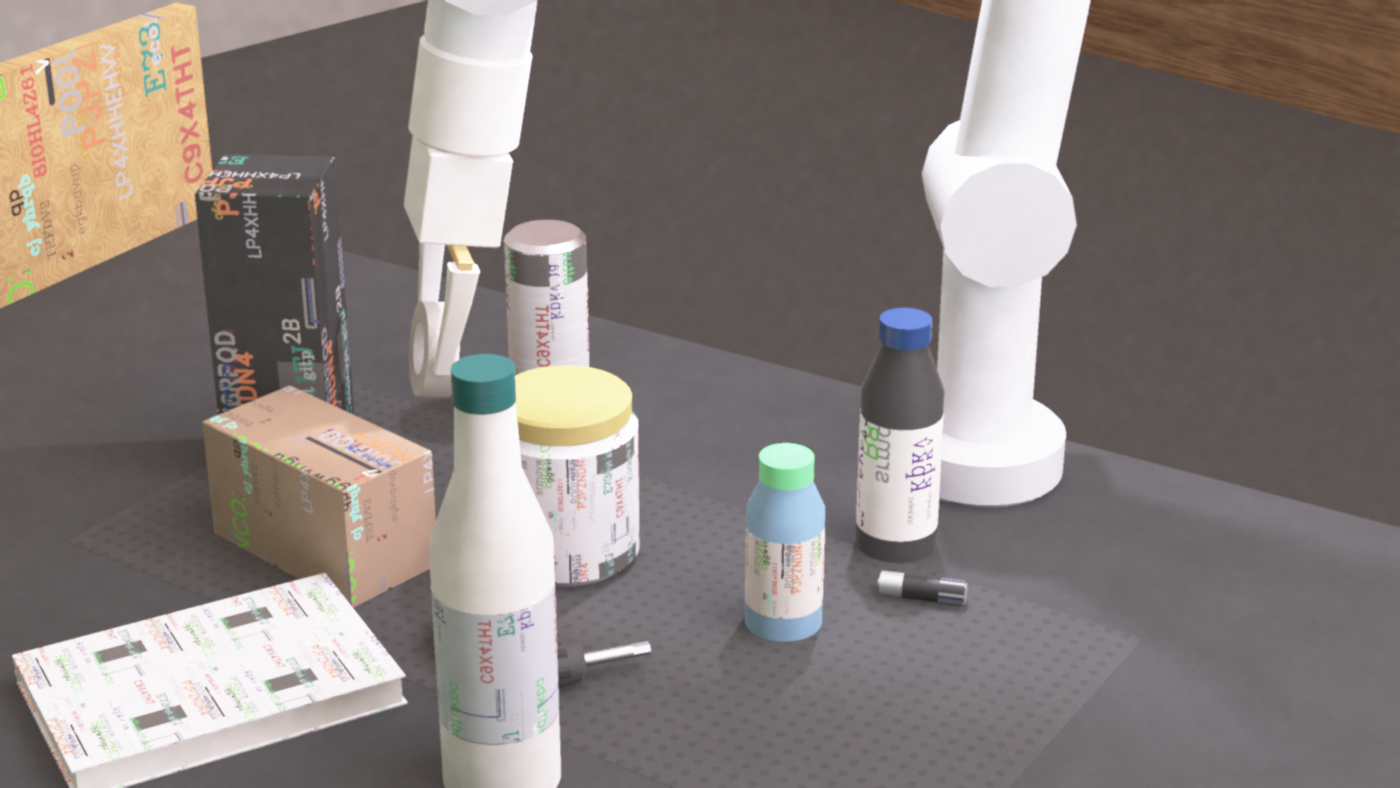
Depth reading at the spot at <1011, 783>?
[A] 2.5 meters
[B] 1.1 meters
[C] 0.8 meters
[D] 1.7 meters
B

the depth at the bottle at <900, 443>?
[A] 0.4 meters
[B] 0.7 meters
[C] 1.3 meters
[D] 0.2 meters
C

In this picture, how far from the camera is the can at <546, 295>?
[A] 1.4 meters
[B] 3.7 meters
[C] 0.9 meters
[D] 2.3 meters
A

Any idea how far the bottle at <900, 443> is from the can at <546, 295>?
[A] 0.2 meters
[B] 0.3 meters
B

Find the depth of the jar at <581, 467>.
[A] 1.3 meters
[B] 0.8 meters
A

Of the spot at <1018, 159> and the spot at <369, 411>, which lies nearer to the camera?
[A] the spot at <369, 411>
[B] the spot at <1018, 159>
B

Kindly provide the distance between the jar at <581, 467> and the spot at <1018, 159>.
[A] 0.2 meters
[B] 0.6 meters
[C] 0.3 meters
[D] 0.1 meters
C

